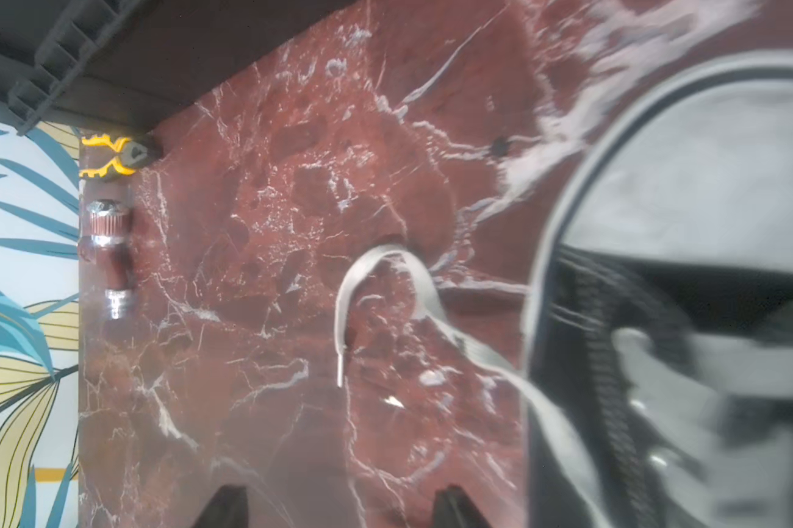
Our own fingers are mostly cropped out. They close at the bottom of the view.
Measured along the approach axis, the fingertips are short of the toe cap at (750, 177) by 4 centimetres.
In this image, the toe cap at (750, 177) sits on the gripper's right.
